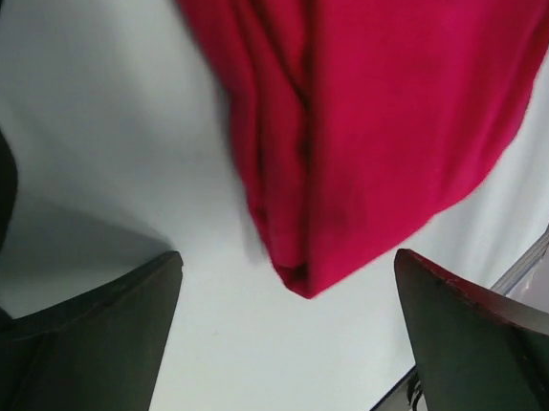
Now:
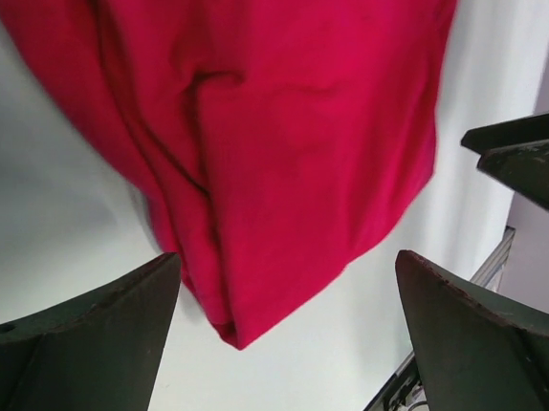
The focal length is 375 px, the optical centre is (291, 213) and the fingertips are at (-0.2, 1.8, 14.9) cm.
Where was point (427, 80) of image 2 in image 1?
[545, 11]
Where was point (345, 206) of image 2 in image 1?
[444, 148]
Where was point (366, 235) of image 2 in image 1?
[456, 186]
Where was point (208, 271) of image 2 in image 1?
[288, 199]
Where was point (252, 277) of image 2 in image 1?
[339, 211]
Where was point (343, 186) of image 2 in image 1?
[445, 124]
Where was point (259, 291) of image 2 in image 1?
[343, 229]
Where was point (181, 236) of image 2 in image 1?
[265, 148]
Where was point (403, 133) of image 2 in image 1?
[508, 77]
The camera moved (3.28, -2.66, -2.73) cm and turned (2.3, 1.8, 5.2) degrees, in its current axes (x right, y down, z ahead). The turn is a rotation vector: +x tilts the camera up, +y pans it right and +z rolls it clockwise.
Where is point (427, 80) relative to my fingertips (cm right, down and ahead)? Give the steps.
Match in image 1: (545, 11)
Lens distortion: small
Corrected for the turn = (545, 11) rotated by (-2.3, -1.8, -5.2) degrees = (505, 13)
Disparity in x = 505 - 427 = 78 px
Pixels from centre = 505 - 291 = 214 px
Depth = (focal length · move right - pixels from centre · move ahead) / disparity = (375 · 3.28 - 214 · (-2.73)) / 78 = (1230 - (-584.22)) / 78 = 1814.22 / 78 = 23.3 cm
Right of the camera = (x - centre x) · depth / focal length = (427 - 291) · 23.3 / 375 = 8.5 cm
Down from the camera = (y - centre y) · depth / focal length = (80 - 213) · 23.3 / 375 = -8.3 cm
From the fingertips = (right, down, depth) - fingertips = (8.5, -8.3, 23.3) - (-0.2, 1.8, 14.9) = (8.7, -10.1, 8.4) cm
Would closing now pinch that exact spot? no
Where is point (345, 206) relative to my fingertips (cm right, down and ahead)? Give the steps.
Match in image 1: (444, 148)
Lens distortion: small
Corrected for the turn = (444, 148) rotated by (-2.3, -1.8, -5.2) degrees = (424, 151)
Disparity in x = 424 - 345 = 79 px
Pixels from centre = 424 - 291 = 133 px
Depth = (focal length · move right - pixels from centre · move ahead) / disparity = (375 · 3.28 - 133 · (-2.73)) / 79 = (1230 - (-363.09)) / 79 = 1593.09 / 79 = 20.2 cm
Right of the camera = (x - centre x) · depth / focal length = (345 - 291) · 20.2 / 375 = 2.9 cm
Down from the camera = (y - centre y) · depth / focal length = (206 - 213) · 20.2 / 375 = -0.4 cm
From the fingertips = (right, down, depth) - fingertips = (2.9, -0.4, 20.2) - (-0.2, 1.8, 14.9) = (3.1, -2.2, 5.3) cm
Would closing now pinch that exact spot? no
